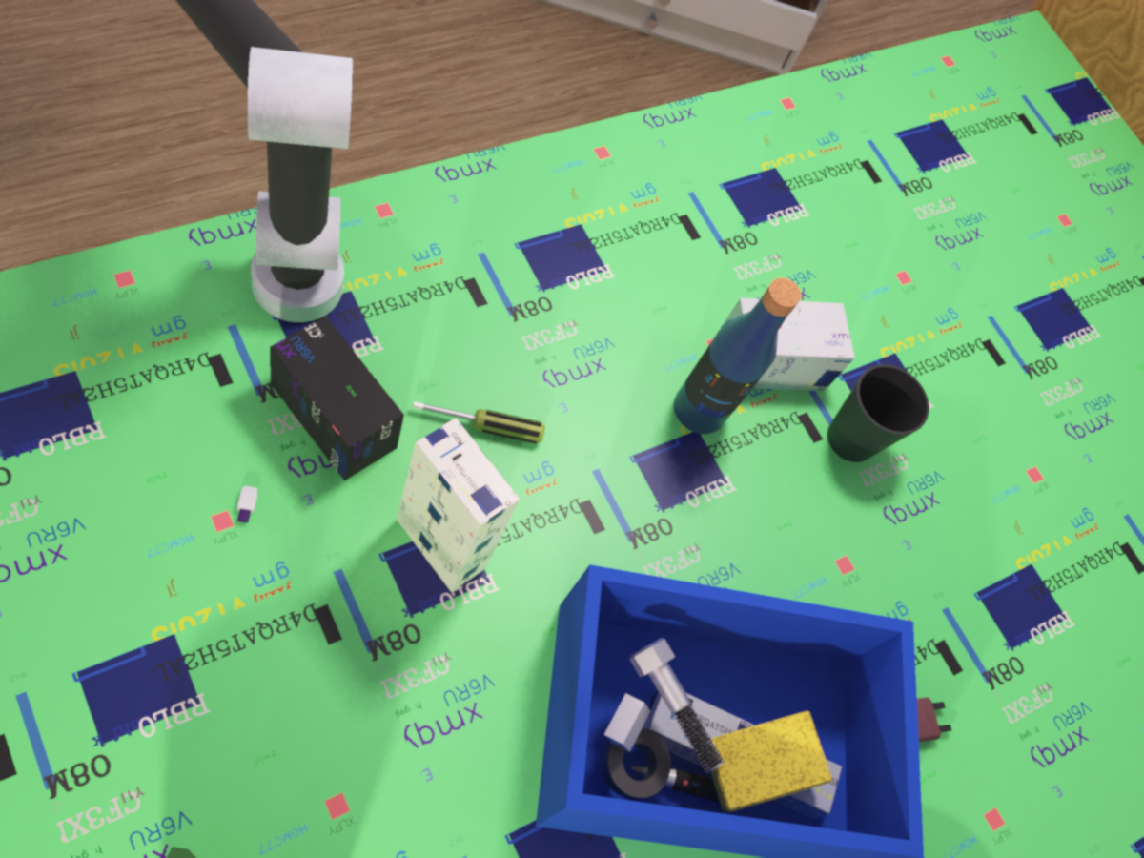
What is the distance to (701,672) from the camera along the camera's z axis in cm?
105.9

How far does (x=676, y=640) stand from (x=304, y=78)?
0.60 m

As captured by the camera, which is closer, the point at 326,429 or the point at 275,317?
the point at 326,429

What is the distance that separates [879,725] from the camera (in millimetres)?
1001

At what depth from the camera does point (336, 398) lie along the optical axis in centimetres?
101.6

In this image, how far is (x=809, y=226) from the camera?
1337 mm

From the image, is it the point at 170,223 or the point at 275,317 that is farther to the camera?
the point at 170,223

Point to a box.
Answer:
(455, 503)

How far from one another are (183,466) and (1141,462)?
41.42 inches

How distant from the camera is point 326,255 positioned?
3.424 ft

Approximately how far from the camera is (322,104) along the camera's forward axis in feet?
2.74

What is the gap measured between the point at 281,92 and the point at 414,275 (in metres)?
0.37

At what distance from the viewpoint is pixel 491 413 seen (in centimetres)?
110.6

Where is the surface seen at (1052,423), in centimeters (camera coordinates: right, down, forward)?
(55.4, -0.6, 129.0)

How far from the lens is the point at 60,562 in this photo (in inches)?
38.28

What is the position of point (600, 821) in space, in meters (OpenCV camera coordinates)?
(0.023, 0.318, 0.906)

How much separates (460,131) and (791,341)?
118.1cm

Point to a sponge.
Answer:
(768, 762)

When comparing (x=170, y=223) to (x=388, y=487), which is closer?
(x=388, y=487)
